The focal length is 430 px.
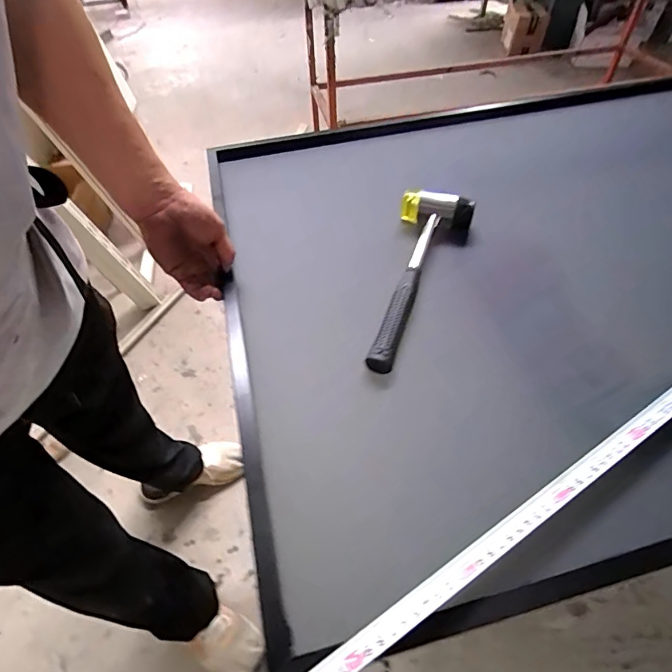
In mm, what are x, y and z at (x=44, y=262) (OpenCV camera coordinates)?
(-317, -80, 468)

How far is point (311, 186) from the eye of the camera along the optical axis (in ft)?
4.632

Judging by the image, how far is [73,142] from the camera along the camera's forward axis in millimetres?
421

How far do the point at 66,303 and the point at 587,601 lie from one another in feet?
3.938

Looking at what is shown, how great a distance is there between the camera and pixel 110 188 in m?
0.447

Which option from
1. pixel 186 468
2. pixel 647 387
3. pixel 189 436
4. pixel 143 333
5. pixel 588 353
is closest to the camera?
pixel 647 387

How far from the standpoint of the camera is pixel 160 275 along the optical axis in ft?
5.588

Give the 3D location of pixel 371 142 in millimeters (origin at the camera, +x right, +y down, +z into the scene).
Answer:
(109, -592, 1316)

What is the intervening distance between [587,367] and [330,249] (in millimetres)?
863

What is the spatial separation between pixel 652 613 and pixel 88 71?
53.58 inches

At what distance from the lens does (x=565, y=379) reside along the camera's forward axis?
24.97 inches

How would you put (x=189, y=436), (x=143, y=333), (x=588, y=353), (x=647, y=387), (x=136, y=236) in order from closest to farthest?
(x=647, y=387), (x=588, y=353), (x=189, y=436), (x=143, y=333), (x=136, y=236)

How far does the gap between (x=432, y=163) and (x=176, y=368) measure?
3.321 feet

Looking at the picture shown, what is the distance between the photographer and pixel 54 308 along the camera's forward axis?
0.488 meters

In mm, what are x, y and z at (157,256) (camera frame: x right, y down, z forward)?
(-207, -91, 497)

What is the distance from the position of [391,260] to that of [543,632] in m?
0.944

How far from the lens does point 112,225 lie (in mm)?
1860

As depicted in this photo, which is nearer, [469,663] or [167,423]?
[469,663]

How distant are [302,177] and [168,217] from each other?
1068mm

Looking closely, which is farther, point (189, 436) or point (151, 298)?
point (151, 298)

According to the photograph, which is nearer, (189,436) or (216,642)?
(216,642)

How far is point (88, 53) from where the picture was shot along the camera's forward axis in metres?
0.401

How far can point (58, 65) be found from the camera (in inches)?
15.30
